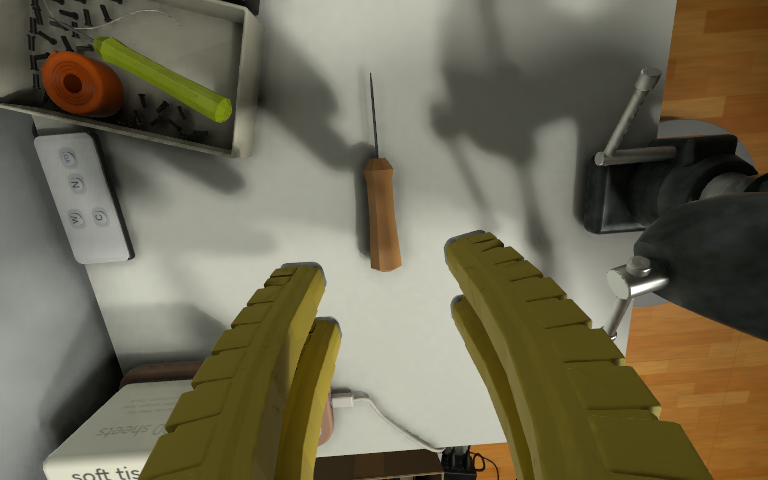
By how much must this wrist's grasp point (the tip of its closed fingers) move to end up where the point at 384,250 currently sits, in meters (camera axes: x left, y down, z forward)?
(0.002, -0.018, 0.067)

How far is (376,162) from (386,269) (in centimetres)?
6.9

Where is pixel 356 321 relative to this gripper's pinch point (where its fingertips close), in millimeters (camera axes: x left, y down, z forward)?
(24, 37, 103)

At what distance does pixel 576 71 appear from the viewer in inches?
8.01

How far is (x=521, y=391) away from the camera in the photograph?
0.069 metres

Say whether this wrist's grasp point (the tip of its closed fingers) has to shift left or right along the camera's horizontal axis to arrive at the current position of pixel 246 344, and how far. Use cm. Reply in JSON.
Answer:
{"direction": "left", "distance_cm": 4.3}

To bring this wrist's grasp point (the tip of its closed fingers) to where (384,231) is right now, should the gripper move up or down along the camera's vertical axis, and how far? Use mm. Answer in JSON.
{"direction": "up", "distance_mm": 31}

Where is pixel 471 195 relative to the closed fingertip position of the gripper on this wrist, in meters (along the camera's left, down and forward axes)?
(-0.058, -0.056, 0.079)

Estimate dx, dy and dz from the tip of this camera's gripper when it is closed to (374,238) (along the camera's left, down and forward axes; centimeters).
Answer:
(0.9, -2.6, 6.8)

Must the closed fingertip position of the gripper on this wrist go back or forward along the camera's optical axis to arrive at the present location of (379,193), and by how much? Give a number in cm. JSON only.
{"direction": "forward", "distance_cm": 5.9}

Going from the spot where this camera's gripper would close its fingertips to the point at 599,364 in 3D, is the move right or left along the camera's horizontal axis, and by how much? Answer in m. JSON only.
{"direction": "right", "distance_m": 0.043}

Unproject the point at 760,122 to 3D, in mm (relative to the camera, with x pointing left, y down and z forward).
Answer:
(-1036, -323, 888)

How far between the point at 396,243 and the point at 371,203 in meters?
0.031

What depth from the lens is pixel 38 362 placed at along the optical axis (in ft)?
0.666

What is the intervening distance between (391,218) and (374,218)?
11 millimetres

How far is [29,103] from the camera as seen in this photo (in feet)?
0.646

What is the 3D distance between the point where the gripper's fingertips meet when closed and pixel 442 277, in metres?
0.103

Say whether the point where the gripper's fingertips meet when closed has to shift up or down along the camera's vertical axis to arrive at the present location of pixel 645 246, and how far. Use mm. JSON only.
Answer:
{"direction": "up", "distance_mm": 22}

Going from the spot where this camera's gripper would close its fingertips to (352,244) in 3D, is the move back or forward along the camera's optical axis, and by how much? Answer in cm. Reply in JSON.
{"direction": "forward", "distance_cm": 8.7}

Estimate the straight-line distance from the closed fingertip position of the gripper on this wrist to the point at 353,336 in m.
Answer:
0.121
